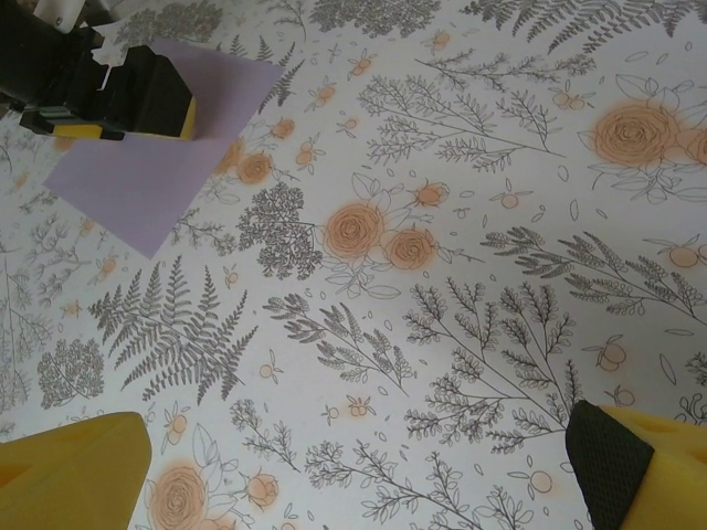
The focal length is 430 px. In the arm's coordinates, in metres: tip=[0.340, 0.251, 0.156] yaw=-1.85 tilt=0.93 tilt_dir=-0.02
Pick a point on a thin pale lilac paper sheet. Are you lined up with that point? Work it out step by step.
Thin pale lilac paper sheet: pixel (134, 184)
Spot straight below the gripper: (454, 452)
Offset right in the image ≈ -0.253 m
Offset up in the image ≈ 0.224 m
Image right, in the arm's axes = (cos(yaw), sin(yaw)) = (cos(-1.85), sin(-1.85)) = (-0.276, -0.961)
Image up, in the arm's axes = (-sin(yaw), cos(yaw)) = (0.961, -0.276)
Move = offset right · image right + offset up · image up = -0.253 · (-0.276, -0.961) + 0.224 · (0.961, -0.276) = (0.285, 0.181) m
Target = tip + move = (0.340, 0.251) + (0.285, 0.181) = (0.625, 0.432) m
Distance to move = √(0.285² + 0.181²) = 0.338 m
Lined up (within 0.02 m)? 0.338 ≥ 0.02, so no
